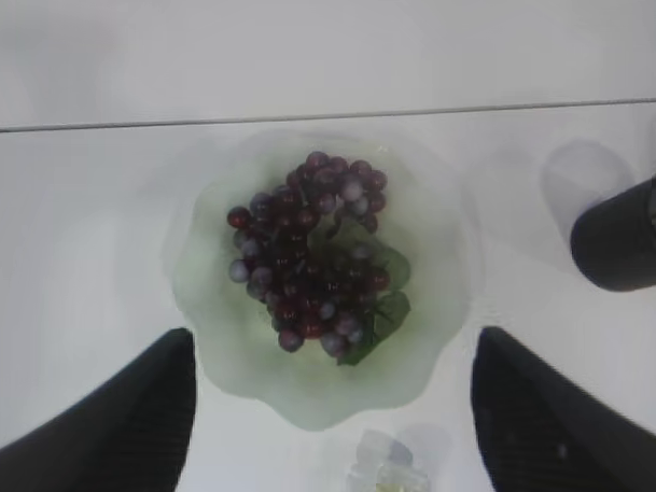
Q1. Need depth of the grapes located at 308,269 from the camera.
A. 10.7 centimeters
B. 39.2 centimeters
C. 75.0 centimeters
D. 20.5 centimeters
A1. B

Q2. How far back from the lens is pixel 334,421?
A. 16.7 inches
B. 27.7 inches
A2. A

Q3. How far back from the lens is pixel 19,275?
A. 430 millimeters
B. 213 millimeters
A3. A

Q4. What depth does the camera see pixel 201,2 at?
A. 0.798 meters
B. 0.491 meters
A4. B

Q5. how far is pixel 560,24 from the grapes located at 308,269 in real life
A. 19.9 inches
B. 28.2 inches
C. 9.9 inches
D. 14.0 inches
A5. D

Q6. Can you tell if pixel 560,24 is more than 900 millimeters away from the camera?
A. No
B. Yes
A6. A

